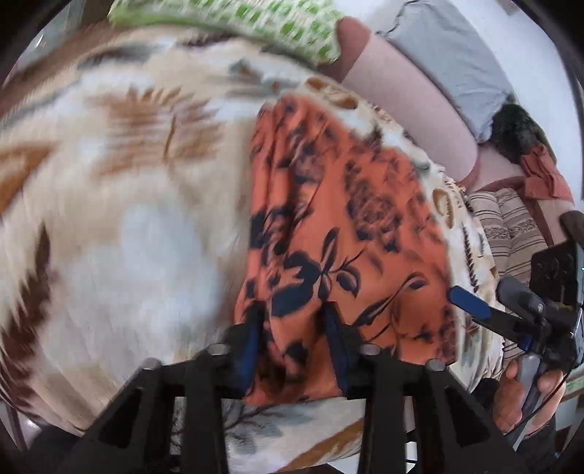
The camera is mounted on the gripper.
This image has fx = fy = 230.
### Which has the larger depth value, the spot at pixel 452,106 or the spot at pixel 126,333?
The spot at pixel 452,106 is the farther one.

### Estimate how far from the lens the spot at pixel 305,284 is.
It's about 108 millimeters away.

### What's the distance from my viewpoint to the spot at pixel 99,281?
Estimated at 85 millimeters.

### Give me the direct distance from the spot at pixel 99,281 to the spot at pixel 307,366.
roughly 114 millimeters

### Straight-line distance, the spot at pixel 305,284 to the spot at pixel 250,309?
About 29 millimeters apart.

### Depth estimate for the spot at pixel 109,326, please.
I'd estimate 82 millimeters.

